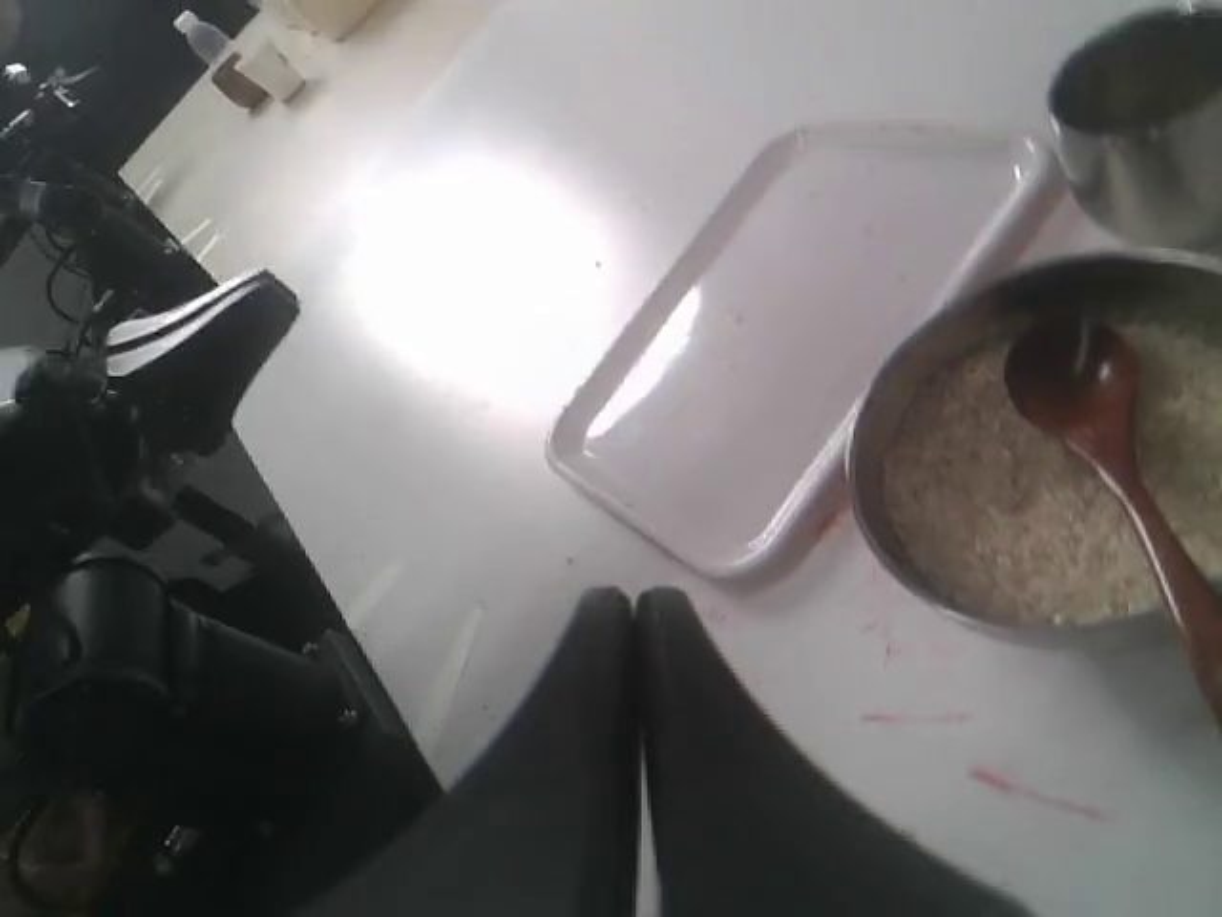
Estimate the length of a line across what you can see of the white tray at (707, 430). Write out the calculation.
Real size ≈ 27.6 cm
Opposite edges: (647, 533), (940, 128)
Size in the image = √((940 - 647)² + (533 - 128)²) = 500 px
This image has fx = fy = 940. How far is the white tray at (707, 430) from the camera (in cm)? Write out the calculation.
Distance from the camera = focal length × real size / size in the image = 940 × 27.6 / 500 = 51.9 cm
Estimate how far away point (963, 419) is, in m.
0.343
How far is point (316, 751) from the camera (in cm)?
50.8
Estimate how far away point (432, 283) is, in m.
0.796
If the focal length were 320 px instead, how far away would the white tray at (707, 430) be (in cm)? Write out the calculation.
Distance from the camera = focal length × real size / size in the image = 320 × 27.6 / 500 = 17.7 cm
